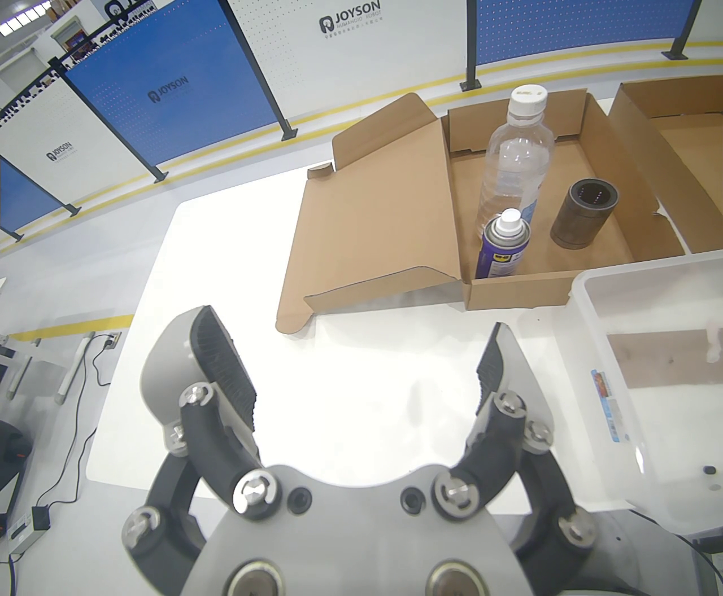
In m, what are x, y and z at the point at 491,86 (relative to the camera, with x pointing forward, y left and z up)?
(1.815, -0.972, 1.577)

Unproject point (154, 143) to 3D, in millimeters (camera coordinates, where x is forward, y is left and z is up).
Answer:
(2428, 1888, 1567)

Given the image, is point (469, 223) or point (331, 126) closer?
point (469, 223)

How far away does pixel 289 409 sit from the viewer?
1.145 ft

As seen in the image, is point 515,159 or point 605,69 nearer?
point 515,159

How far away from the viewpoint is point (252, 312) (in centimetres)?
43.8

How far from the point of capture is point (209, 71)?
1.894 meters

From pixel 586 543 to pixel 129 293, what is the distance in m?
2.484

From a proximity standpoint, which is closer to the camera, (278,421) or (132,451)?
(278,421)

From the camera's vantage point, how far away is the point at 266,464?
32.6cm

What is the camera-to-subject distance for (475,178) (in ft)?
1.409

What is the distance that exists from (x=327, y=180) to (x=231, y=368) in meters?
0.484

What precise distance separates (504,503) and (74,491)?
1.937 metres

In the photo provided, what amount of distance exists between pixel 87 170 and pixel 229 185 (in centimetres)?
197.8

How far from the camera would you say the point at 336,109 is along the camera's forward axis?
2160 millimetres

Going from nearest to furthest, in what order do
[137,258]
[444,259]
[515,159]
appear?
[515,159]
[444,259]
[137,258]

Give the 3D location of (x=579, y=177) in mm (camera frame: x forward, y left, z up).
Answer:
(376, -330, 193)

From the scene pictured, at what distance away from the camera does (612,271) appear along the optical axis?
0.230 m

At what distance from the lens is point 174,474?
0.075 m

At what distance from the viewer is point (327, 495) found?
0.195 feet

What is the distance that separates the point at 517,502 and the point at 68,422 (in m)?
2.257

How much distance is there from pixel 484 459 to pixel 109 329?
2.389 meters

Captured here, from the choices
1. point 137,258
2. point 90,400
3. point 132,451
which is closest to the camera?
point 132,451
